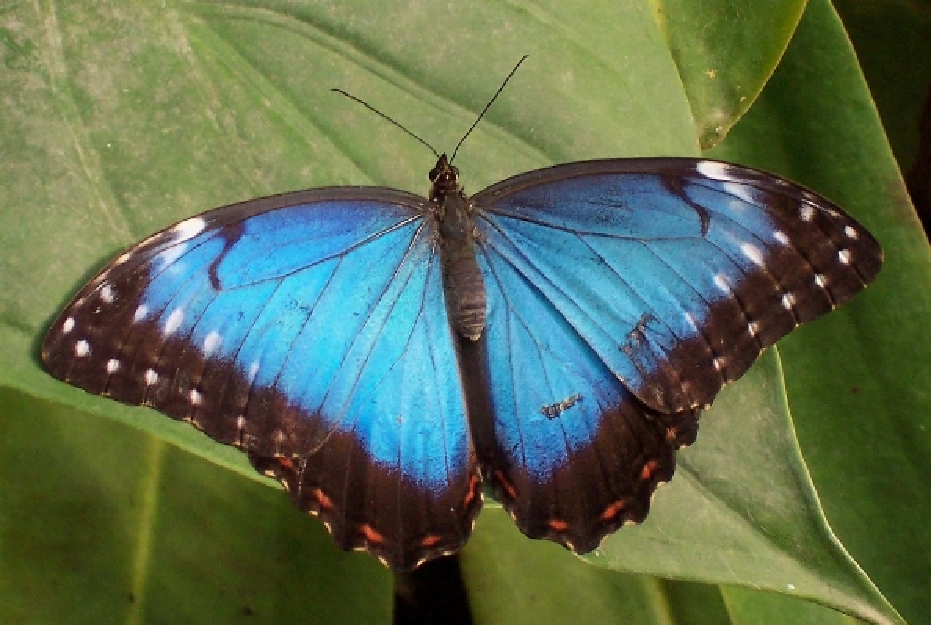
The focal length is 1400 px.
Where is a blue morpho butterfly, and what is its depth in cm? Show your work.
Pixel: (463, 334)
Opposite edges: (61, 378), (876, 271)
Apparent span = sqrt((876 - 61)^2 + (378 - 271)^2) = 822 px
Real span: about 11.0 cm
Depth = focal length * real span / apparent span = 1400 * 11.0 / 822 = 18.7 cm
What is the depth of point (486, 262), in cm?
19.7
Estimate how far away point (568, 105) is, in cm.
20.3
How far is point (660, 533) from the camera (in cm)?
18.6
